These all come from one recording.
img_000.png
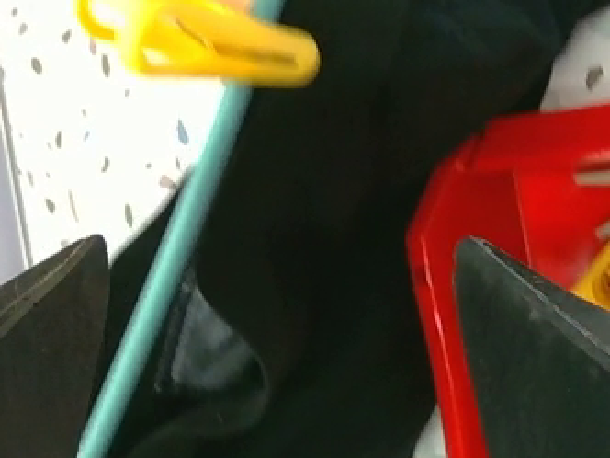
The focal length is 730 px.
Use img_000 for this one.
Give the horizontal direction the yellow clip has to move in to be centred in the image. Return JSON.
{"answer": "right"}
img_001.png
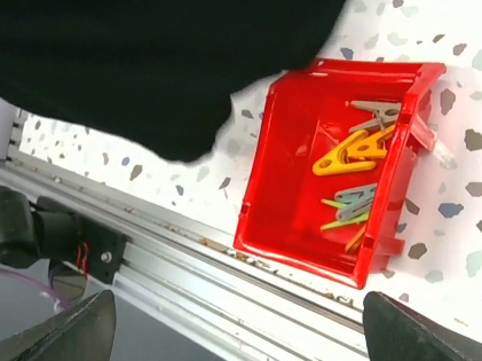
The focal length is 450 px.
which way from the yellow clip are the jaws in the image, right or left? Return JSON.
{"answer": "left"}
